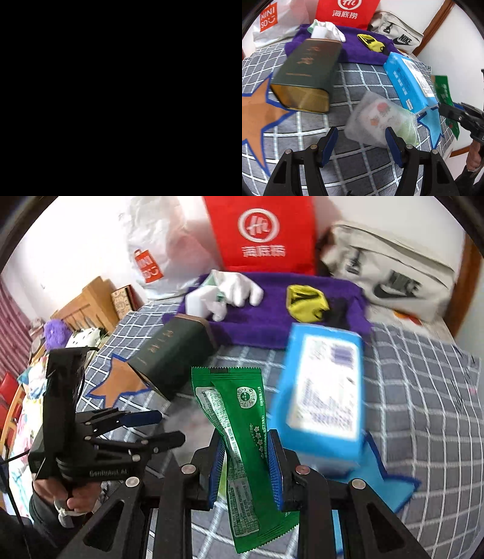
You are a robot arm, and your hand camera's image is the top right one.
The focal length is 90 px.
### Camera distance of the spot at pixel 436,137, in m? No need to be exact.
0.19 m.

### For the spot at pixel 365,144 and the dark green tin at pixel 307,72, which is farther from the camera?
The spot at pixel 365,144.

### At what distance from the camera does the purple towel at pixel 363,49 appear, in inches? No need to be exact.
8 in.

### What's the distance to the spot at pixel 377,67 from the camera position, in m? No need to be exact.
0.24 m.

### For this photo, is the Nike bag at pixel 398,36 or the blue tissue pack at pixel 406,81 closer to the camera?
The blue tissue pack.

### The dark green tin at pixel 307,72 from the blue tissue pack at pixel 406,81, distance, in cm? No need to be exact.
18 cm.

